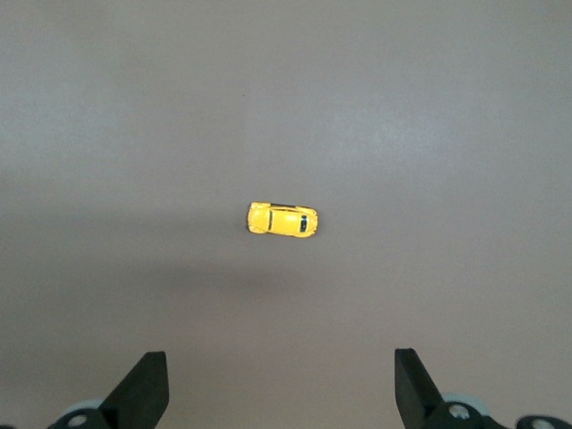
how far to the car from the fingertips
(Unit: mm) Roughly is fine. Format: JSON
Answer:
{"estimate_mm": 403}
